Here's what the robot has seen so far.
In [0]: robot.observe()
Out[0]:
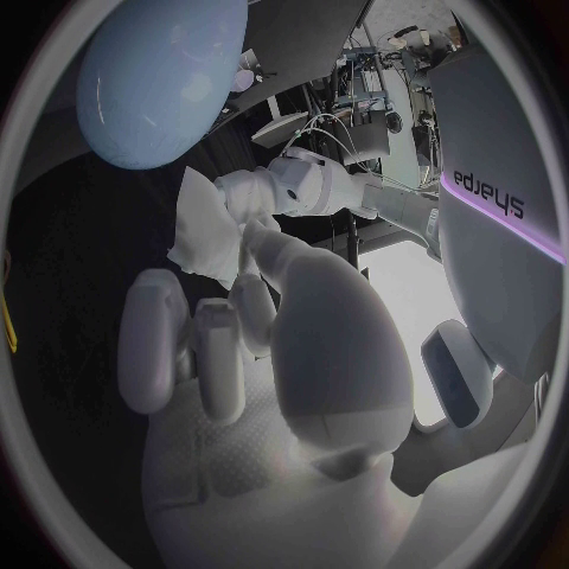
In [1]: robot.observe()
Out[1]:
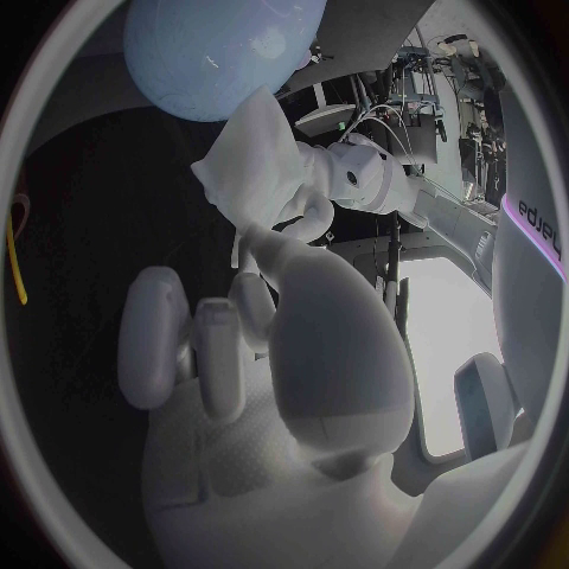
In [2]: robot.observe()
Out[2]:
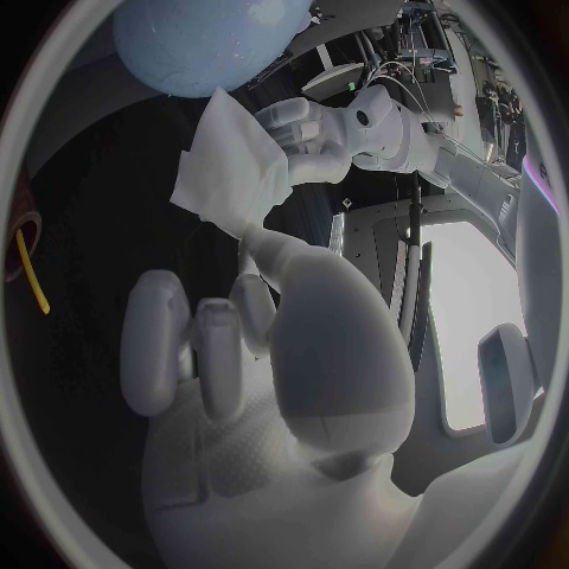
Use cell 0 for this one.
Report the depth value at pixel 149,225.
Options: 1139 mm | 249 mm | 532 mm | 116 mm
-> 532 mm
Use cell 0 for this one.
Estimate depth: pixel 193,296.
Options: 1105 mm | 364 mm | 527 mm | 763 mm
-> 763 mm
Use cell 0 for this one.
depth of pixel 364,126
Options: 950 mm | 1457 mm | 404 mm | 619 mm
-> 950 mm
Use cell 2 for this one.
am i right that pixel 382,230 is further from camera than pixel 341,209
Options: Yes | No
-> No
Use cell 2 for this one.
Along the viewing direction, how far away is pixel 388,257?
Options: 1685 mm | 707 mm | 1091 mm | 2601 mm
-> 1685 mm
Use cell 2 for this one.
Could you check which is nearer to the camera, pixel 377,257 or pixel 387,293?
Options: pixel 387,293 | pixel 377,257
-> pixel 387,293
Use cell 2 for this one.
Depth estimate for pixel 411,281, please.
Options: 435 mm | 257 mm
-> 435 mm
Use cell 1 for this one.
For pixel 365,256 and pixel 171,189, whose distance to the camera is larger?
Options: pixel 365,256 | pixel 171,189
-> pixel 365,256
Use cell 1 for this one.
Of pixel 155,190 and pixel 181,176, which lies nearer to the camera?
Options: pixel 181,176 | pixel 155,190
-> pixel 155,190
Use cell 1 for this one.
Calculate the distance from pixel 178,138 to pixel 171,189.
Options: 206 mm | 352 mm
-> 206 mm
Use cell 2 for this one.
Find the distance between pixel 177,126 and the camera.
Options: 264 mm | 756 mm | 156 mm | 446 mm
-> 446 mm
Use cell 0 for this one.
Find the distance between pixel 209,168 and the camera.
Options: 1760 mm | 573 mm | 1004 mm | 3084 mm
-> 1004 mm
